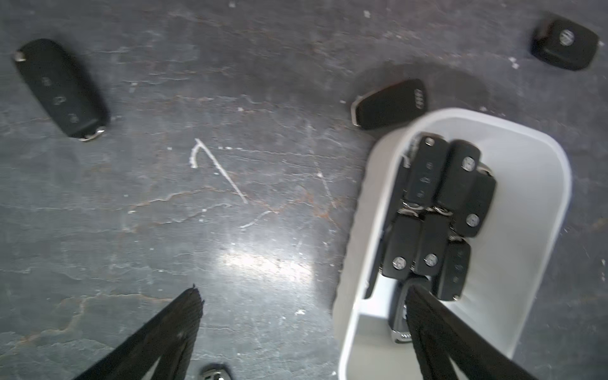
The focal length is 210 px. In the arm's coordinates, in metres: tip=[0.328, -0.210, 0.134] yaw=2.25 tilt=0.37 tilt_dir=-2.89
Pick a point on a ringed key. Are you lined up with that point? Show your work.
Ringed key: pixel (389, 105)
Where the gripper would land: (284, 220)
Error right in the image ≈ 0.094 m
Error up in the image ≈ 0.100 m
Image right, in the arm's axes = (cos(yaw), sin(yaw)) = (cos(2.25), sin(2.25)) = (-0.628, 0.778)
Image up, in the arm's axes = (-sin(yaw), cos(yaw)) = (-0.778, -0.628)
Move = error right * image right + error up * image up = 0.094 * (-0.628, 0.778) + 0.100 * (-0.778, -0.628) = (-0.137, 0.010) m
Target = tip + move = (0.328, -0.210) + (-0.137, 0.010) = (0.191, -0.200) m
Distance to move = sqrt((-0.137)^2 + 0.010^2) = 0.137 m
Lined up (within 0.02 m)? 0.137 >= 0.02, so no
